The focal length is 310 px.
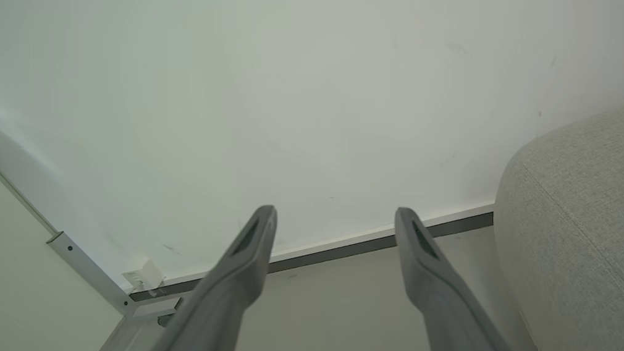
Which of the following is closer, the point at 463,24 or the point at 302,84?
the point at 463,24

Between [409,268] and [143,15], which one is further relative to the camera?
[143,15]

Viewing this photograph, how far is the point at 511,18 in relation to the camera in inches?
19.60

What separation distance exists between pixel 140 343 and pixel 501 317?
37.45 inches

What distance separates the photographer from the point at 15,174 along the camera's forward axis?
0.897 meters

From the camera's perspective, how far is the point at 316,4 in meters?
0.552

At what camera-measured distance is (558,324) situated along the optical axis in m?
0.252

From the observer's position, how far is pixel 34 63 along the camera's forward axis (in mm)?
711

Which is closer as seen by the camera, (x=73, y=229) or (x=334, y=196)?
(x=334, y=196)

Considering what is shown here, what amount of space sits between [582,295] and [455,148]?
44.2cm

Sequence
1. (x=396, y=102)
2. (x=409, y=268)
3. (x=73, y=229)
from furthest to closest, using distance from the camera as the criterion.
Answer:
(x=73, y=229) > (x=396, y=102) > (x=409, y=268)

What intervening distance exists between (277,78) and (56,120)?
0.573m

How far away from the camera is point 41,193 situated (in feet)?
2.998

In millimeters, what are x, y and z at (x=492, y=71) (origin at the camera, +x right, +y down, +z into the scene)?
(336, -196, 544)

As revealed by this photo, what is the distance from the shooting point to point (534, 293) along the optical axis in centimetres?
30.7

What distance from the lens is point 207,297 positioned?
0.072m

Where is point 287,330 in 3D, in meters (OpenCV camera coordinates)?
(-0.060, 0.372, 0.707)

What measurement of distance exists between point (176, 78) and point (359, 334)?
0.664m

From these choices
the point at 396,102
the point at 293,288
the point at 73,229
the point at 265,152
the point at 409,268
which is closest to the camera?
the point at 409,268

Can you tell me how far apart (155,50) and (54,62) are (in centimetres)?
25.1

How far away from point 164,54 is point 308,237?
53.5 centimetres

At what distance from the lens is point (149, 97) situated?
704mm

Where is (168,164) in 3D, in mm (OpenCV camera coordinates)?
(-355, -26, 785)
